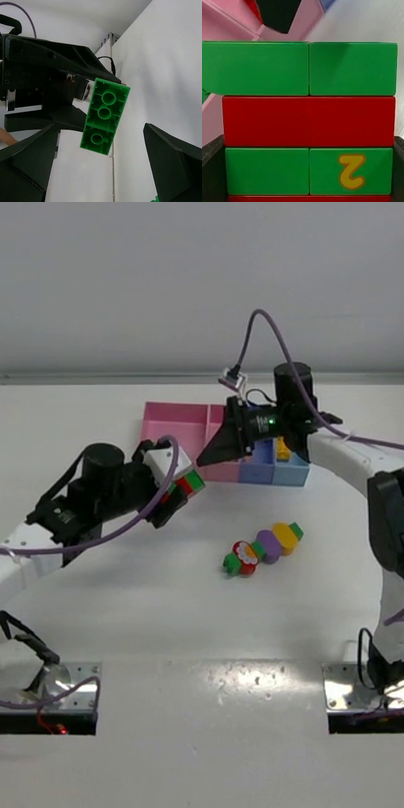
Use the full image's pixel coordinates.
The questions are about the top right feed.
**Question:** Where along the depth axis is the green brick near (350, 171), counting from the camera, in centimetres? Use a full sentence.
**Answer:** Looking through the camera, the green brick near (350, 171) is about 13.0 centimeters away.

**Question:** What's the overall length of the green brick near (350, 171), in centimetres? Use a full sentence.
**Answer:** The maximum extent of the green brick near (350, 171) is roughly 3.1 centimeters.

